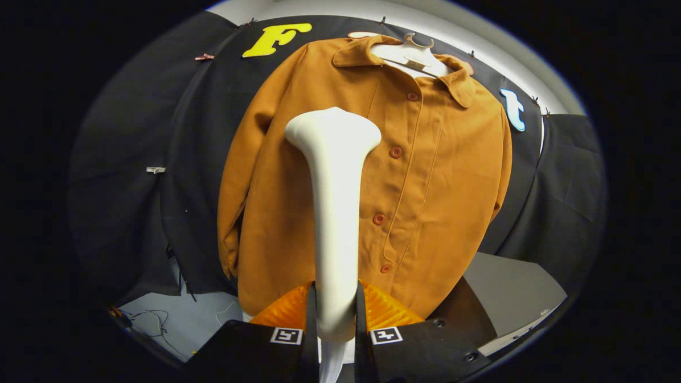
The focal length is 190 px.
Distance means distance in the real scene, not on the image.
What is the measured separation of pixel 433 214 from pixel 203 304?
159.7 cm

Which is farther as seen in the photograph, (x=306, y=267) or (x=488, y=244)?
(x=488, y=244)

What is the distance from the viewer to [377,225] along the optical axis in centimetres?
22.3

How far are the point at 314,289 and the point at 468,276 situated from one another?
0.868 ft

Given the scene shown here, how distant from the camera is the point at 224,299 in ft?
3.214

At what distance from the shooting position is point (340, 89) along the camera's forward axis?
21.3cm

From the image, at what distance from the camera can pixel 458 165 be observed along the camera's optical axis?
0.212 metres

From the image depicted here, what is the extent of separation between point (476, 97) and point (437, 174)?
186mm

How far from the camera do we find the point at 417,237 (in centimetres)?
22.0

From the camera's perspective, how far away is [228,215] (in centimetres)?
24.2

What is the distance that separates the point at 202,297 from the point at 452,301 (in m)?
1.610

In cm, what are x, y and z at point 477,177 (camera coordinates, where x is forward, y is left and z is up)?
(21.0, -19.1, 2.6)

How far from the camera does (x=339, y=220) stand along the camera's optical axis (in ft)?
0.402

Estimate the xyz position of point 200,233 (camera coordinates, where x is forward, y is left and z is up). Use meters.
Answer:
(0.734, 0.719, -0.229)

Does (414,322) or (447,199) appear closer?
(414,322)

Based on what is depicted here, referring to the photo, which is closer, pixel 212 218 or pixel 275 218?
pixel 275 218

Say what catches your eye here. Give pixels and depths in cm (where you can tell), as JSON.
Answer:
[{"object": "long hanging sleeve", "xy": [243, 195], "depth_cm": 24.0}, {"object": "white hanger", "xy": [411, 54]}, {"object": "garment steamer", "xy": [334, 218], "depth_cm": 12.3}, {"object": "gray table", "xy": [511, 286]}, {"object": "brown shirt", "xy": [425, 178], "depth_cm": 21.5}]

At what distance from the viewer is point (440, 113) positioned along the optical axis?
0.208 meters
